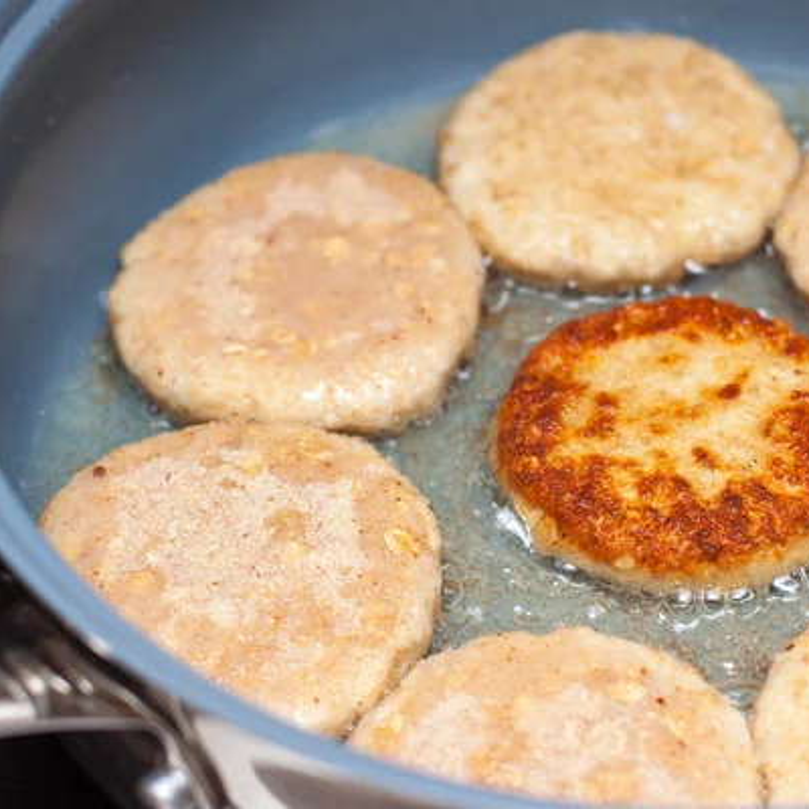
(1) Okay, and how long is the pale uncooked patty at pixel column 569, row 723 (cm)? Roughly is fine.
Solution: 7
